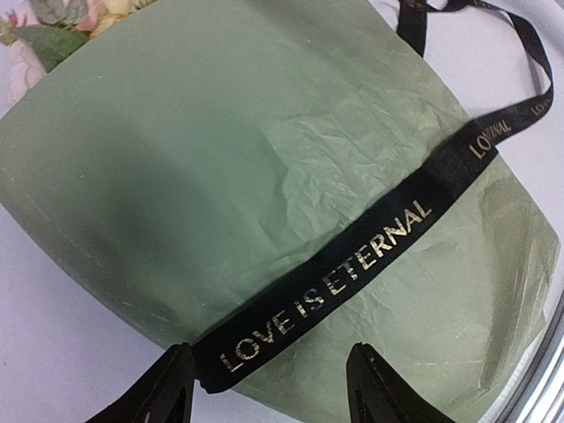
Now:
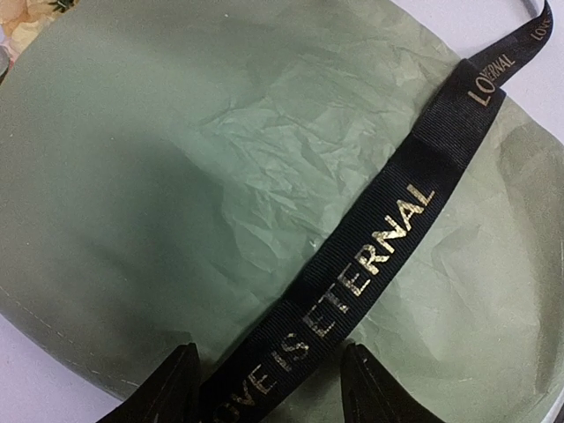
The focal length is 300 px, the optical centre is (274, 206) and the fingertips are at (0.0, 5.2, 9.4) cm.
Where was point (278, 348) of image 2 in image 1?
[300, 299]
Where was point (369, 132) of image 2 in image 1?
[393, 158]
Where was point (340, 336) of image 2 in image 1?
[347, 296]
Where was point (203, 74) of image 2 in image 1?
[287, 82]
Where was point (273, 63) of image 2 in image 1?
[338, 89]
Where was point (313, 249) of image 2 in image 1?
[341, 229]
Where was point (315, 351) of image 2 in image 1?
[327, 304]
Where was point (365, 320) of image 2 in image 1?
[367, 291]
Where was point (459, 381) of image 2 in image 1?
[427, 364]
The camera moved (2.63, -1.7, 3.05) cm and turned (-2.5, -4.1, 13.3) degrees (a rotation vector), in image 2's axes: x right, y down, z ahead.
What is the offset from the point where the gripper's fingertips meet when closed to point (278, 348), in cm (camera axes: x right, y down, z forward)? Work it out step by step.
In image 1: (300, 299)
Lens distortion: too large to triangulate
Depth by eye ≈ 8.7 cm
Right of the camera ≈ 0.1 cm
Down from the camera ≈ 4.5 cm
From the fingertips = (right, down, depth) - fingertips = (0.1, 4.5, 8.7) - (0.0, 5.2, 9.4) = (0.1, -0.7, -0.7) cm
Between the fingers? yes
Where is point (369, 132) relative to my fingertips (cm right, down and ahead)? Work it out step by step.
In image 1: (393, 158)
Lens distortion: too large to triangulate
Depth by eye ≈ 9.9 cm
Right of the camera ≈ 3.3 cm
Down from the camera ≈ -2.6 cm
From the fingertips = (right, down, depth) - fingertips = (3.3, -2.6, 9.9) - (0.0, 5.2, 9.4) = (3.3, -7.8, 0.5) cm
Between the fingers? no
